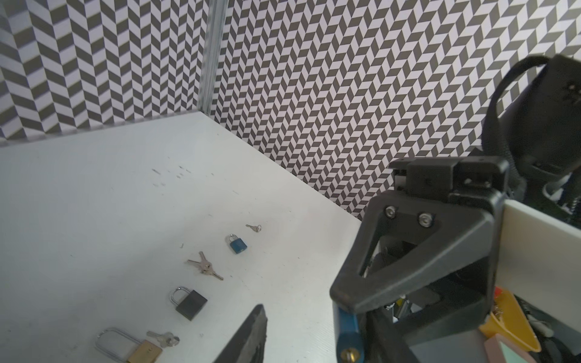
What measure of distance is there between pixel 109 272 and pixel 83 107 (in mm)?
381

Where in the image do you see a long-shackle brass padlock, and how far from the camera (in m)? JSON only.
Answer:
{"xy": [132, 345], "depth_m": 0.256}

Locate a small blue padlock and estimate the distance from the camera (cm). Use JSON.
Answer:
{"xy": [237, 244], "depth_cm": 41.3}

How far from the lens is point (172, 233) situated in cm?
37.3

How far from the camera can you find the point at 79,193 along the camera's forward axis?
0.347 metres

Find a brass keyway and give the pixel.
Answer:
[349, 354]

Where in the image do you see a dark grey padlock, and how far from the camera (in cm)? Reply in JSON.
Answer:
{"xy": [188, 302], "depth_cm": 30.7}

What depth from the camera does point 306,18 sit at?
1.822 ft

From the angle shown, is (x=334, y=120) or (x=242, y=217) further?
(x=334, y=120)

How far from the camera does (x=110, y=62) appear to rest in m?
0.445

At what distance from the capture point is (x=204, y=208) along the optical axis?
1.450 ft

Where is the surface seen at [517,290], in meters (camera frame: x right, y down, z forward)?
(0.110, 0.046, 0.110)

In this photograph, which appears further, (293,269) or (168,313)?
(293,269)

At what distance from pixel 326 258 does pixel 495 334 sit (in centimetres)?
49.4

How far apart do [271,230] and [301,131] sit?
368 mm

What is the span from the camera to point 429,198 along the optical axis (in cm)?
12.3

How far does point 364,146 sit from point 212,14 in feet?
1.889

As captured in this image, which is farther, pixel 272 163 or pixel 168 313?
pixel 272 163

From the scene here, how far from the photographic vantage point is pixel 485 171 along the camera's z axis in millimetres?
107

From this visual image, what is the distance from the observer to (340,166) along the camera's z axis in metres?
0.724

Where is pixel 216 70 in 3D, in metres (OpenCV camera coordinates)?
(-0.330, -0.411, 0.689)
